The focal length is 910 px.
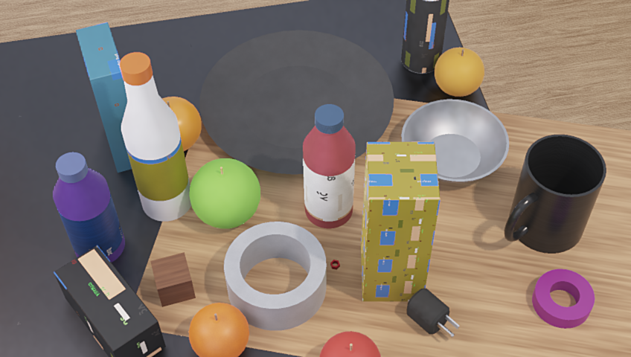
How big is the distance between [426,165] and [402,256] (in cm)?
10.8

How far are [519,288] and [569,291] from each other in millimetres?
55

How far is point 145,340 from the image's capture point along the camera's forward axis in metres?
0.93

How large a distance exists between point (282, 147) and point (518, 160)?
0.29m

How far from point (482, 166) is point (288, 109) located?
256 millimetres

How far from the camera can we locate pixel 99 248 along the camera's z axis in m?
0.97

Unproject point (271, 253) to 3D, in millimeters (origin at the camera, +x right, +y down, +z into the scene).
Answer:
(-49, 85, 1023)

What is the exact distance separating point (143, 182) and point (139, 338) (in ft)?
0.60

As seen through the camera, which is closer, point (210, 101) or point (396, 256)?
point (396, 256)

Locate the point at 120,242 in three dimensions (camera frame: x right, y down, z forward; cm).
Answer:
(-22.0, 7.3, 102.7)

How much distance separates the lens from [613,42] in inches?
84.41

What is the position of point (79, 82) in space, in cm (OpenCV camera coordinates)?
(-31.2, -12.7, 120.1)

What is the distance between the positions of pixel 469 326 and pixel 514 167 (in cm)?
22.9

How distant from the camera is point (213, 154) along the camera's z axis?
1123mm

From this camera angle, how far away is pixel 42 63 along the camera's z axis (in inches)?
48.13

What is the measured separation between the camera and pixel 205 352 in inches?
36.11

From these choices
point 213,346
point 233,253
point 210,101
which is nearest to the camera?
point 213,346

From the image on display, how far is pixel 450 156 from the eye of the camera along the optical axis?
111.2cm

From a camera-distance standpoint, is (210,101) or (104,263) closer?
(104,263)

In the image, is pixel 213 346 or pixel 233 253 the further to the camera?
pixel 233 253

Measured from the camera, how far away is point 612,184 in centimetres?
108.9

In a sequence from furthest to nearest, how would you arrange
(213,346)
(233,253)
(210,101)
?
1. (210,101)
2. (233,253)
3. (213,346)

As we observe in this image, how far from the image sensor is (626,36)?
2.16m
